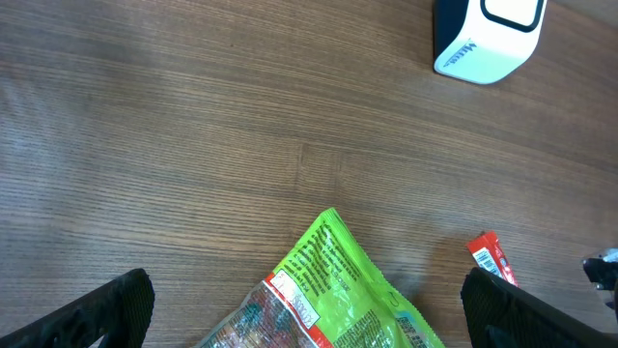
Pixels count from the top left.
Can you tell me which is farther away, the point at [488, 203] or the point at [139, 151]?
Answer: the point at [488, 203]
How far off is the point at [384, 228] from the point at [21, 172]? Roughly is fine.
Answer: Straight line: 0.27 m.
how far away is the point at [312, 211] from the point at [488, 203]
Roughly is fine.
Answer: My estimate is 0.19 m.
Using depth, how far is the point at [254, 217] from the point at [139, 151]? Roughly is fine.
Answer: Looks like 0.10 m.
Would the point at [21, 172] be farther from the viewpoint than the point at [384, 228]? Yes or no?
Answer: No.
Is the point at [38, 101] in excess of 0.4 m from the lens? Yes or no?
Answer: No.
